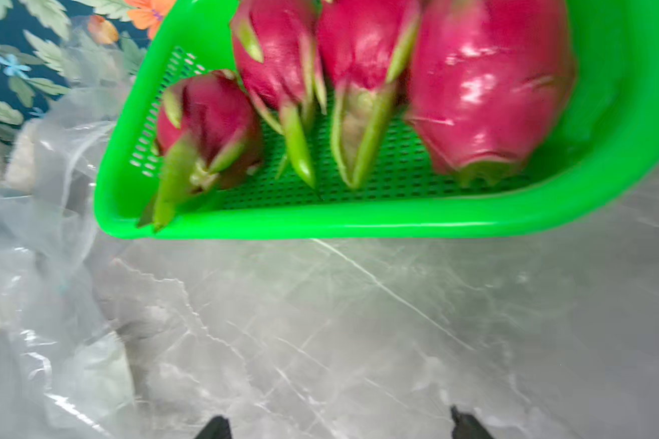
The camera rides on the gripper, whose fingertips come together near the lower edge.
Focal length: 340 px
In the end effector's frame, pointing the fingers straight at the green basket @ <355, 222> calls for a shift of 12 mm to the right and 25 mm up.
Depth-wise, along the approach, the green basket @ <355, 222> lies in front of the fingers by 84 mm.
